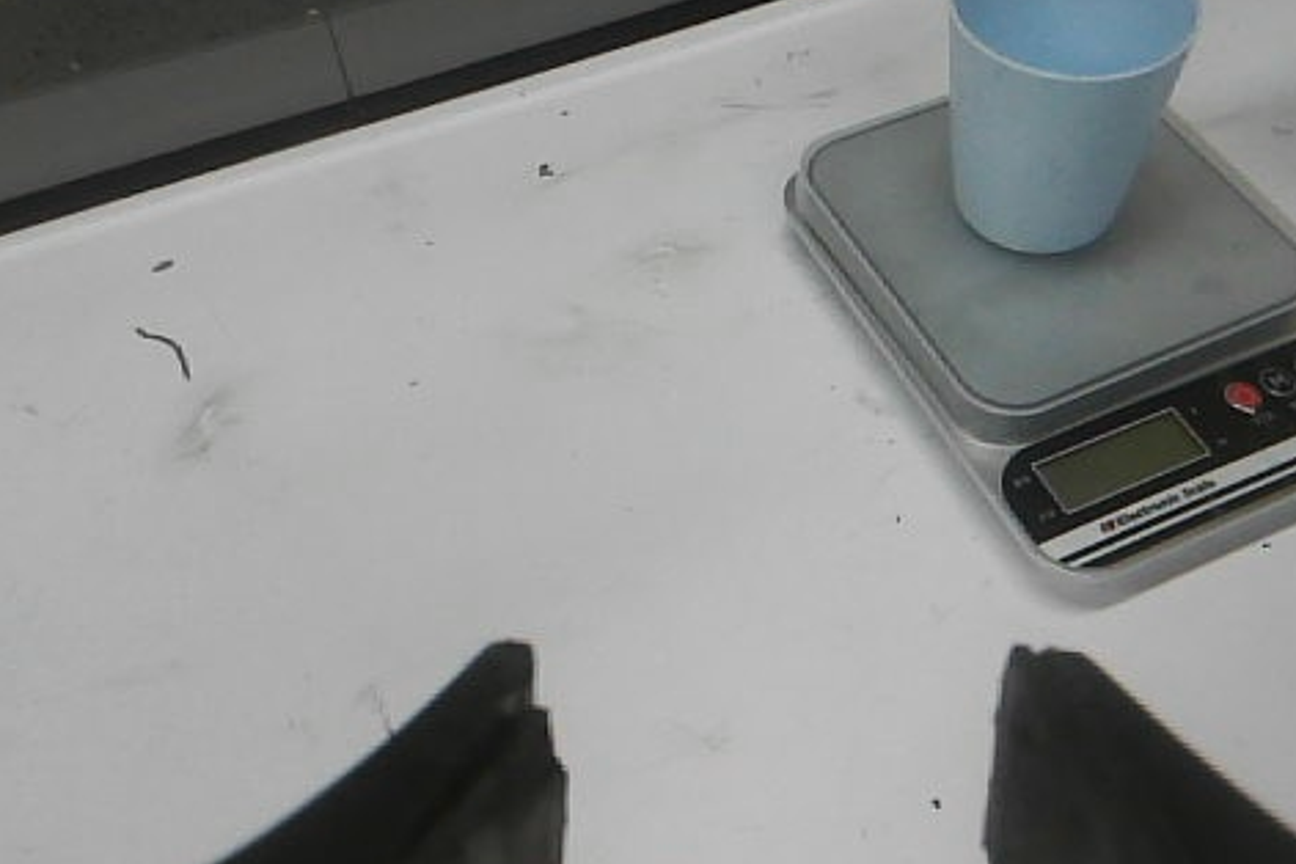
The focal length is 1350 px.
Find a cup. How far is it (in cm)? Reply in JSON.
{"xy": [1071, 17], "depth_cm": 44.2}
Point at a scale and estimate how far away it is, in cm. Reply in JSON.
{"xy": [1151, 394], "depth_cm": 43.9}
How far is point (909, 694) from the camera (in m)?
0.397
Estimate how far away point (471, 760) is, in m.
0.097
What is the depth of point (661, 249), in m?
0.514
